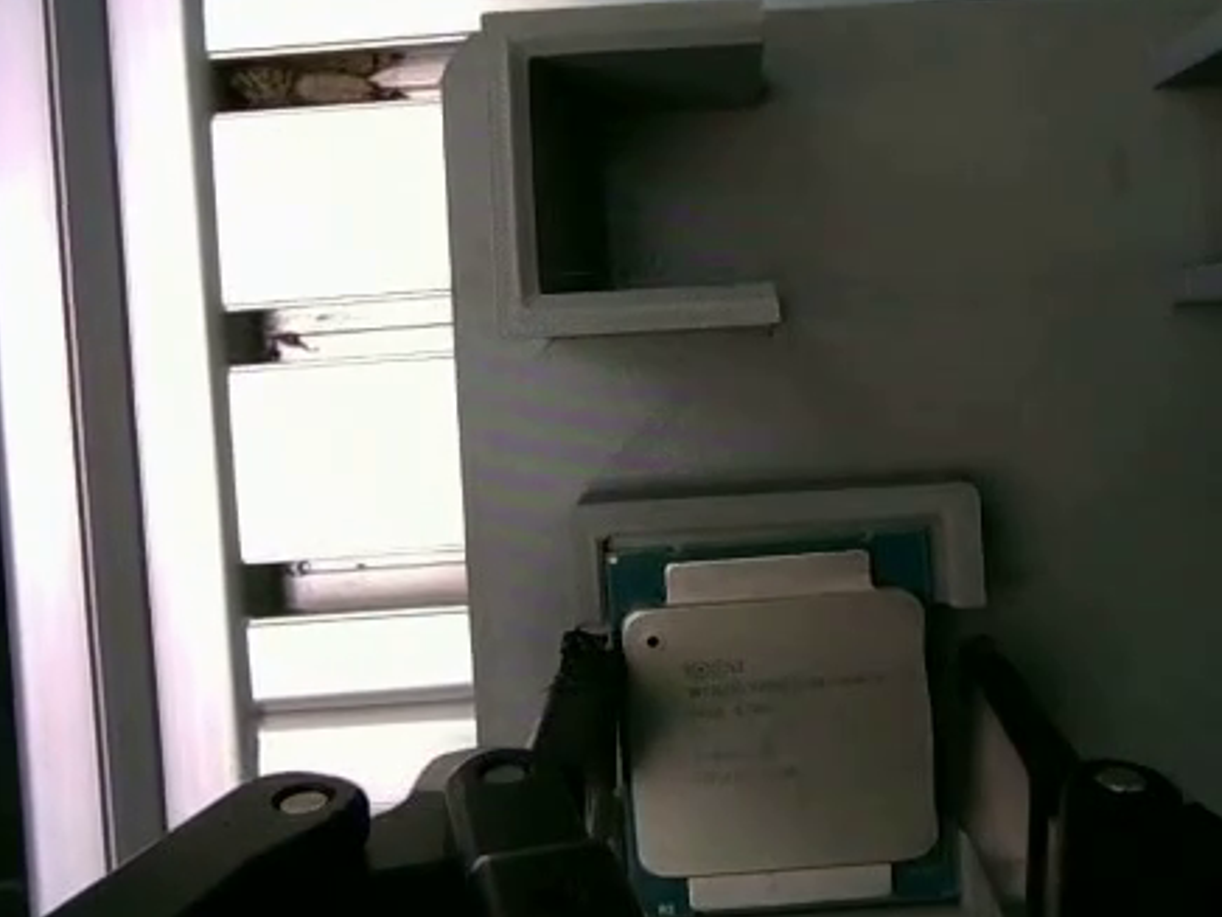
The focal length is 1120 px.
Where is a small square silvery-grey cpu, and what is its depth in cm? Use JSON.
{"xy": [780, 716], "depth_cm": 15.8}
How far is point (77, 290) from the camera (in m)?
0.17
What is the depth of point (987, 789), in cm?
13.0
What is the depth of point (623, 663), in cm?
15.8
